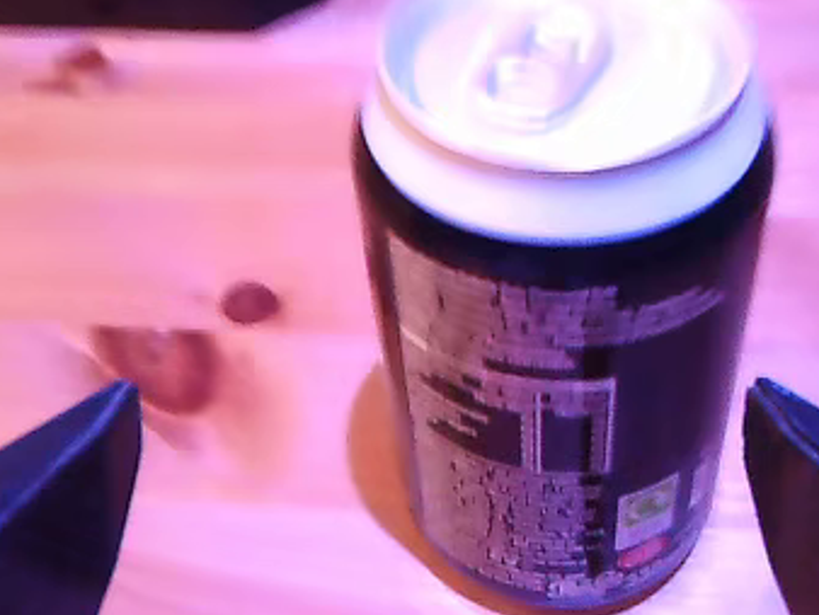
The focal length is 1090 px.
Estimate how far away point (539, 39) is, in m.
0.16
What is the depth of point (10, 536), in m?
0.10
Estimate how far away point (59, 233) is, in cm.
29.8
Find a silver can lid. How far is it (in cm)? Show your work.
Pixel: (573, 56)
Opposite edges: (383, 40), (750, 69)
Apparent size = sqrt((750 - 383)^2 + (69 - 40)^2) = 368 px
Physical size ≈ 5.1 cm
Depth = focal length * physical size / apparent size = 1090 * 5.1 / 368 = 15.1 cm
